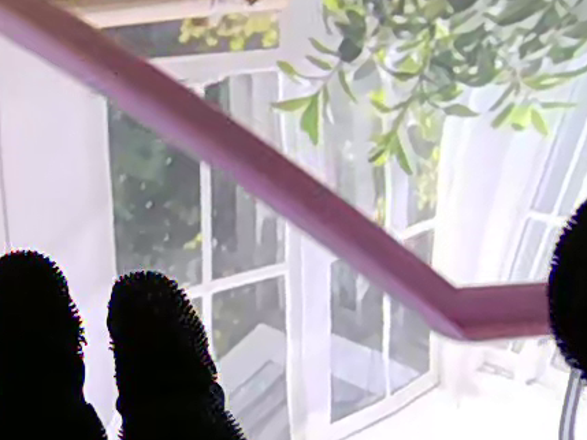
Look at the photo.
Range to the surface at [326, 380]? Measure in inches. Number only. Answer: 29.7
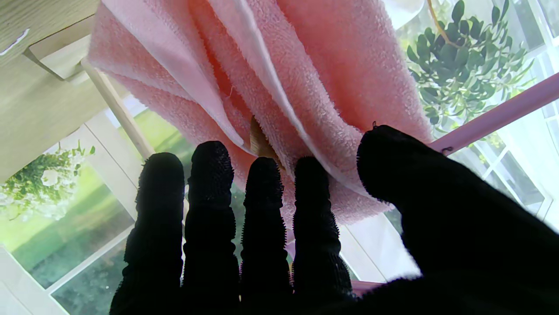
Range to the surface at [495, 74]? Measure in inches. Number only. Answer: 23.0
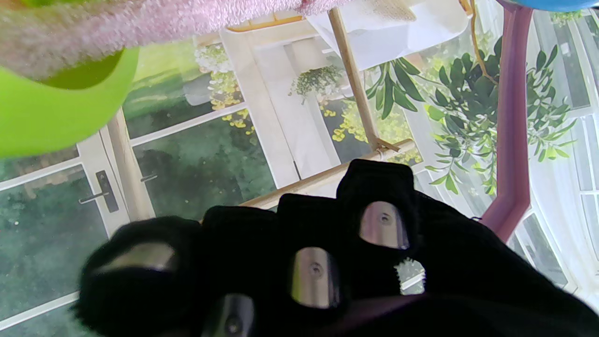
Range to the surface at [266, 186]? Measure in inches. Number only. Answer: 18.3
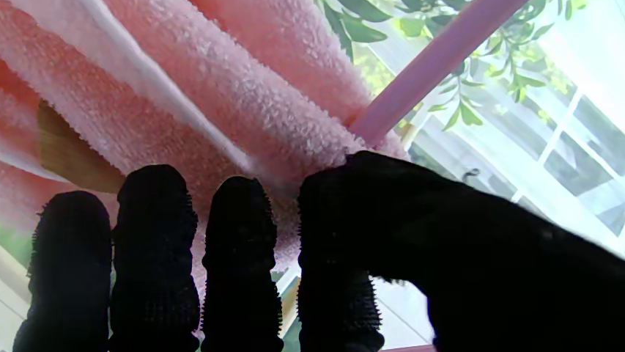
Range to the surface at [563, 111]? Measure in inches. Number only. Answer: 27.0
